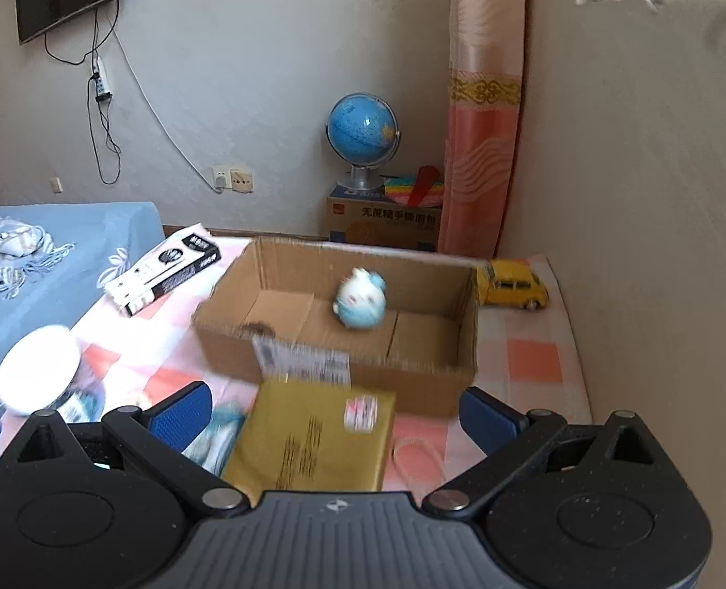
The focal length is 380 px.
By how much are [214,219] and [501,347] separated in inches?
55.51

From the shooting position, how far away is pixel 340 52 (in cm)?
102.1

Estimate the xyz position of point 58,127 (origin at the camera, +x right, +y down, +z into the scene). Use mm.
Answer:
(-1436, -814, 1274)

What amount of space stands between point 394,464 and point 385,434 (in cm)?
6.0

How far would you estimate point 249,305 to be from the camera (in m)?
0.398

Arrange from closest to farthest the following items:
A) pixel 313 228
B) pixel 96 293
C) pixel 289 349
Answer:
1. pixel 289 349
2. pixel 96 293
3. pixel 313 228

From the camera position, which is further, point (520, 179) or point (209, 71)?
point (209, 71)

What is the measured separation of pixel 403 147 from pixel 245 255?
3.123 feet

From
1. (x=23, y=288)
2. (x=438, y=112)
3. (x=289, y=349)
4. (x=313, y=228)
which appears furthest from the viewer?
(x=313, y=228)

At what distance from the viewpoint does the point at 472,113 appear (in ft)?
2.288

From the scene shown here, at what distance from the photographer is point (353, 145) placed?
1011 millimetres

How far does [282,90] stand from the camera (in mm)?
1123

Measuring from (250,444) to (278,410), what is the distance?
31 millimetres

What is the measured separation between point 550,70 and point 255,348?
2.007ft

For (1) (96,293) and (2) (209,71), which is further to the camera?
(2) (209,71)

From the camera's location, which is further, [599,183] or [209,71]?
[209,71]

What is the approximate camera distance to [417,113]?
110.6 centimetres

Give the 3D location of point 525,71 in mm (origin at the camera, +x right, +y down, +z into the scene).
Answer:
(348, -464, 655)

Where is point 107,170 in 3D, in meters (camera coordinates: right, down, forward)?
(-1.157, -0.574, 1.406)

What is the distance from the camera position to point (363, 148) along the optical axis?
3.331 ft

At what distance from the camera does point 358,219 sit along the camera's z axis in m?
1.104

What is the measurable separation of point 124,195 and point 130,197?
43 mm

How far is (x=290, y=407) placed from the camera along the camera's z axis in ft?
0.798
